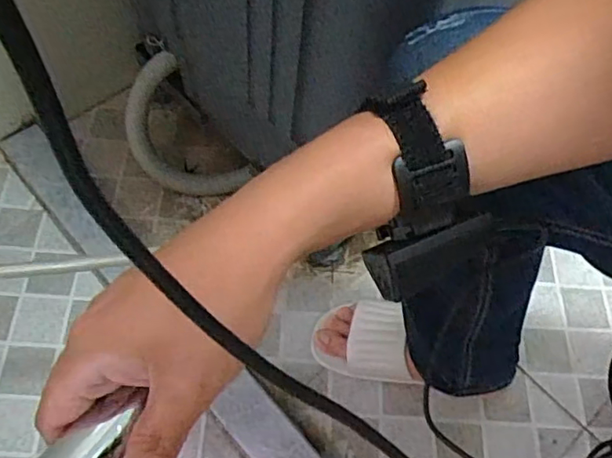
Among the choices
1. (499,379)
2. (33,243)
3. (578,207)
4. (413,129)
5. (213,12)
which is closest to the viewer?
(413,129)

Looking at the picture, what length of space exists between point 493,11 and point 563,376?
0.623 m

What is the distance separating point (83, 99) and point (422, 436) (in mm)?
774

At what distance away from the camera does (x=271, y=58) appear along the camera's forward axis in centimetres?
60.0

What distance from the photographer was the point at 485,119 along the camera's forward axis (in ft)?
0.848

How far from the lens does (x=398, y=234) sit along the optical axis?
0.951 feet

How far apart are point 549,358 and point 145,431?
2.372 ft

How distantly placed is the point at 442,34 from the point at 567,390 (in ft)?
2.070

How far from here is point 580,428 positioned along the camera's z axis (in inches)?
30.32

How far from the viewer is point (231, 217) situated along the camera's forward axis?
0.251 metres

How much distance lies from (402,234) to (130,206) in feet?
2.314

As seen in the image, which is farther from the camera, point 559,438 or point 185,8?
point 559,438

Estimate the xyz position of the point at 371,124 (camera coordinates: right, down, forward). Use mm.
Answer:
(31, -49, 258)

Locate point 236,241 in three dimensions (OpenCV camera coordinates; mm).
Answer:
(-30, 5, 242)

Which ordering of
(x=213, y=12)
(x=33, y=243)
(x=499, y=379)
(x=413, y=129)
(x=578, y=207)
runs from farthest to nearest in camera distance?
(x=33, y=243), (x=499, y=379), (x=213, y=12), (x=578, y=207), (x=413, y=129)

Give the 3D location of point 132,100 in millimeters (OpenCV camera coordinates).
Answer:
(-255, -189, 815)

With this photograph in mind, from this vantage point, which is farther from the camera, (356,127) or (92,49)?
(92,49)

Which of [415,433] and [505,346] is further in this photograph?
[415,433]

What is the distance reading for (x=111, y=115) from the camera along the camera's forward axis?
99.1 cm

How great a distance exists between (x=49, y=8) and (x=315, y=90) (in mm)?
490

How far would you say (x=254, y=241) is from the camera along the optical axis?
240 mm

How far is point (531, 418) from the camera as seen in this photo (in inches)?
30.64

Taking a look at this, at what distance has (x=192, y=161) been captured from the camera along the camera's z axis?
97.5 centimetres
